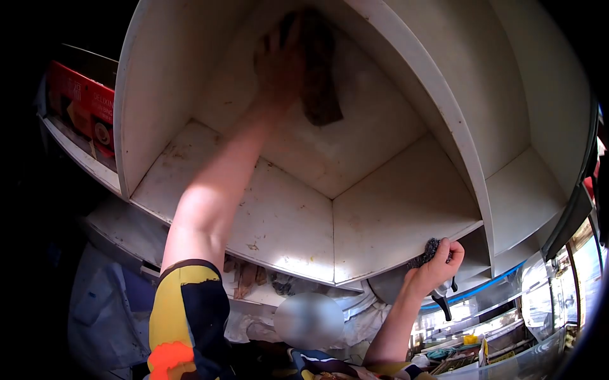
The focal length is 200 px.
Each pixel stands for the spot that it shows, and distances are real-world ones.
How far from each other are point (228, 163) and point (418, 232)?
0.34 meters

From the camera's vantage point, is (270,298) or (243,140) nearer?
(243,140)

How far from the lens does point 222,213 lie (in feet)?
0.73

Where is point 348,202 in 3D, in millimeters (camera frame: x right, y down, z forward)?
(90, 12, 534)

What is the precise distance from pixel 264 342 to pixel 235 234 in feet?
0.88

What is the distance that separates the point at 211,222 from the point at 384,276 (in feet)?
1.34

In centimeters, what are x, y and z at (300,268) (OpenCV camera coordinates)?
(-3.1, 14.8, 39.5)

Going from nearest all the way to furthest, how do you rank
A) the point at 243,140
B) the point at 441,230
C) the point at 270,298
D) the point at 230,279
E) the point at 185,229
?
the point at 185,229 → the point at 243,140 → the point at 441,230 → the point at 230,279 → the point at 270,298

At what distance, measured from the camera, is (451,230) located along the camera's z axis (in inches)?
10.63

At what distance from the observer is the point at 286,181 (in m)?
0.50

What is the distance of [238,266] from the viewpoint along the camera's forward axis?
0.63 metres

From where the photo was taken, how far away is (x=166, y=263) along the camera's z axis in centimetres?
15.6

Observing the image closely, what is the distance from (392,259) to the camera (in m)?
0.34

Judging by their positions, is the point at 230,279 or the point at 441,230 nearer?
the point at 441,230

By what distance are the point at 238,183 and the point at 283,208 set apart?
21.2 cm

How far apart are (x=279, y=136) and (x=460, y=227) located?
16.43 inches

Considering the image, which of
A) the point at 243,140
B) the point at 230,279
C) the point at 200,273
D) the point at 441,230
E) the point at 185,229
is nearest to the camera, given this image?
the point at 200,273

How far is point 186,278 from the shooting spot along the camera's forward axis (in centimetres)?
14.5

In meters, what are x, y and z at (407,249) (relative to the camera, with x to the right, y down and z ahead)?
(0.174, 0.096, 0.331)

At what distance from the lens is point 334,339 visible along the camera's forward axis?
66.4 cm

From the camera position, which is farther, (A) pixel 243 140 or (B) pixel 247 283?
(B) pixel 247 283

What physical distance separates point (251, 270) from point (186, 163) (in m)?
0.46

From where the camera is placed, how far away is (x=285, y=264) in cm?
37.5
